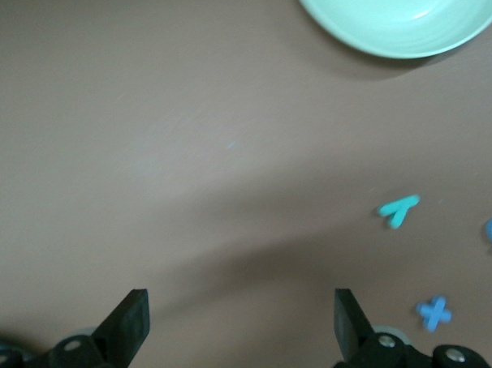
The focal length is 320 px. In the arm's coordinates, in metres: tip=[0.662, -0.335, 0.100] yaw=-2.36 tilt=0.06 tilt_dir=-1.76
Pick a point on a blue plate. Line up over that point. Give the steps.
Blue plate: pixel (398, 19)
Going straight down, the gripper lands at: (244, 241)
Gap right in the picture ≈ 0.138 m
Gap up in the picture ≈ 0.191 m
Picture right, in the arm's axes = (cos(yaw), sin(yaw)) = (cos(-2.36), sin(-2.36)) = (-0.710, -0.704)
Picture up, in the arm's axes = (-sin(yaw), cos(yaw)) = (0.704, -0.710)
Move = gap right · picture right + gap up · picture up = 0.138 · (-0.710, -0.704) + 0.191 · (0.704, -0.710) = (0.036, -0.233) m
Goal = tip + move = (0.662, -0.335) + (0.036, -0.233) = (0.698, -0.568) m
Distance to move = √(0.036² + (-0.233)²) = 0.236 m
Lined up before moving (within 0.02 m)? 0.236 ≥ 0.02, so no
